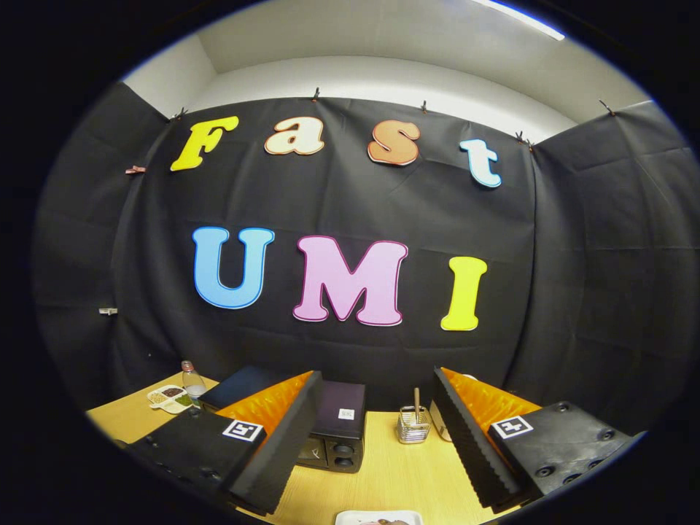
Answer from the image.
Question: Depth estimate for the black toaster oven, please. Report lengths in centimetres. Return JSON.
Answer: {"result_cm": 38.8}

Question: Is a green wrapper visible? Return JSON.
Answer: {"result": false}

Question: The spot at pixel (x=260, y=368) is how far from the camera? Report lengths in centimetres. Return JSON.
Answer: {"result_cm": 71.2}

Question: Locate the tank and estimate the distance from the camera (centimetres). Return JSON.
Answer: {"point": null, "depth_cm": null}

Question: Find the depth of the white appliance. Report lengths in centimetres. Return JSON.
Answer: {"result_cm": null}

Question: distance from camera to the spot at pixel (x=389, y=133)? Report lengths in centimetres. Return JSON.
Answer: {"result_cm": 78.7}

